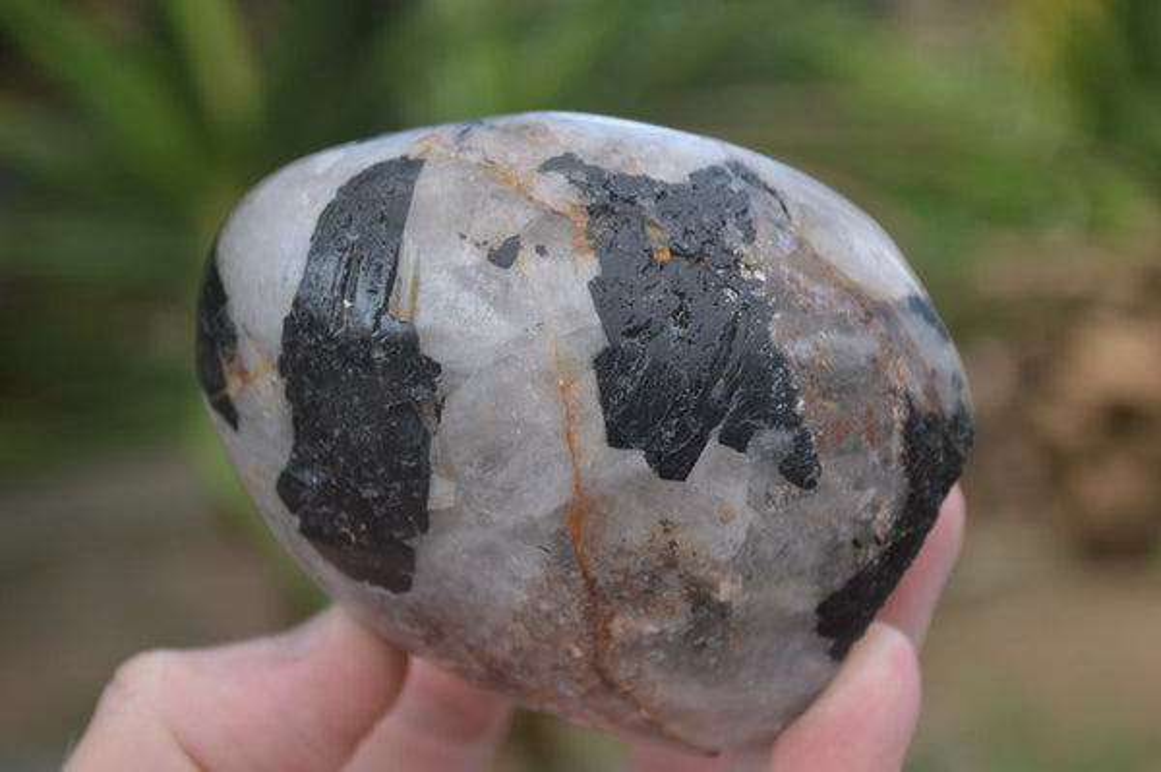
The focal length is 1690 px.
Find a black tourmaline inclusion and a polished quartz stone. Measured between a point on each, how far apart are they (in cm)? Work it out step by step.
Black tourmaline inclusion: pixel (358, 386), depth ≈ 19.1 cm
Polished quartz stone: pixel (587, 411), depth ≈ 18.7 cm
Offset across the image ≈ 2.6 cm
Depth offset = 19.1 - 18.7 = 0.4 cm
Straight-line distance = √(offset across the image² + depth offset²) = √(2.6² + 0.4²) = 2.6 cm
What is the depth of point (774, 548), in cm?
19.0
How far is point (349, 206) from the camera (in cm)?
19.6
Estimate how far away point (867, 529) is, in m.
0.19
